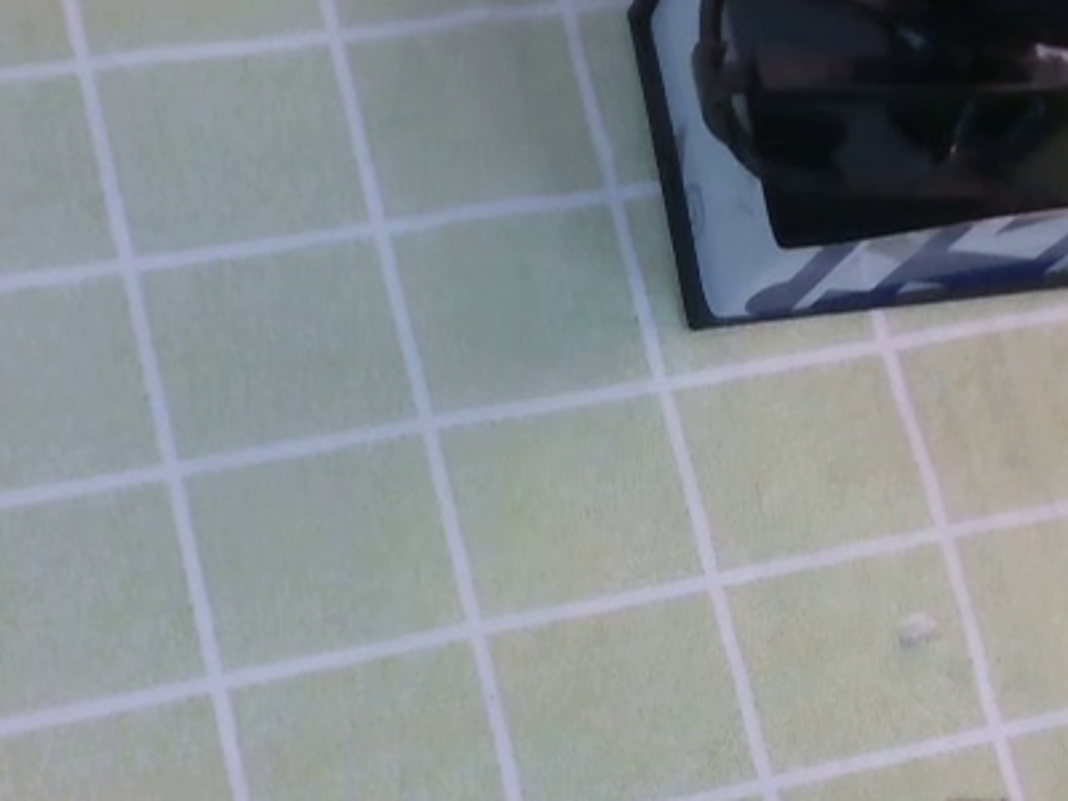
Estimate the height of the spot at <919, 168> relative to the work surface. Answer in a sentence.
Relative to the work surface, the height of the spot at <919, 168> is 0.036 m.
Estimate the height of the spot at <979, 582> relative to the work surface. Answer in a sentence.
The spot at <979, 582> is 0.000 m above the work surface.
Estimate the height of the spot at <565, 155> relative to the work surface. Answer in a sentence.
The spot at <565, 155> is 0.000 m above the work surface.
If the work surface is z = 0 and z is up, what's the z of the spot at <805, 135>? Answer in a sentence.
The spot at <805, 135> is 0.036 m above the work surface.
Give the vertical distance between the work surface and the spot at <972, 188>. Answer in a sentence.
Relative to the work surface, the height of the spot at <972, 188> is 0.035 m.
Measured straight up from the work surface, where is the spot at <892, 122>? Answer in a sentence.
Measured up from the work surface, the spot at <892, 122> is at 0.036 m.
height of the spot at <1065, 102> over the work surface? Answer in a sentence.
Measured up from the work surface, the spot at <1065, 102> is at 0.036 m.
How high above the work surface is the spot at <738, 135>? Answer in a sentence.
Measured up from the work surface, the spot at <738, 135> is at 0.034 m.
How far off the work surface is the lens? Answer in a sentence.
The lens's height over the work surface is 0.285 m.
